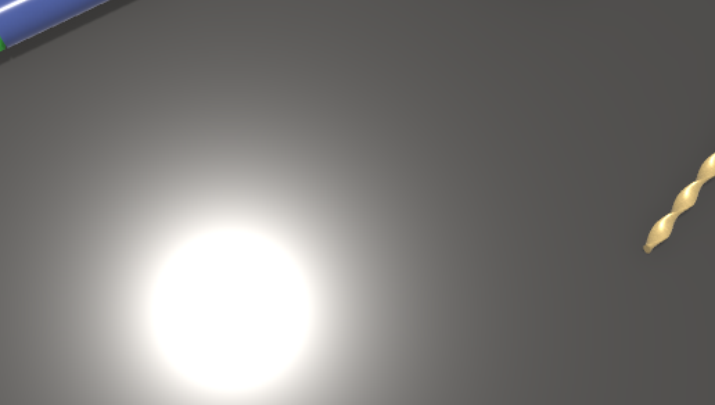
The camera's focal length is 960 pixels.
1. Find the depth of the spot at pixel (474,53).
(a) 164 millimetres (b) 463 millimetres (c) 98 millimetres (d) 275 millimetres
(d) 275 millimetres
2. Let me know whether the spot at pixel (505,157) is farther from the camera than 490 millimetres.
(a) Yes (b) No
(b) No
3. Does the spot at pixel (15,384) fall at a range of less than 100 millimetres from the camera?
(a) No (b) Yes
(a) No
4. Say the depth of the spot at pixel (409,10).
(a) 277 millimetres (b) 89 millimetres (c) 157 millimetres
(a) 277 millimetres
5. Give an estimate of the distance between the spot at pixel (505,157) and the spot at pixel (614,42).
(a) 48 millimetres (b) 102 millimetres
(a) 48 millimetres
6. Find the distance between the spot at pixel (614,42) and the camera.
(a) 279 millimetres (b) 136 millimetres
(a) 279 millimetres
7. How far back from the lens is the spot at pixel (283,212)?
(a) 70 millimetres (b) 497 millimetres (c) 135 millimetres (d) 259 millimetres
(d) 259 millimetres
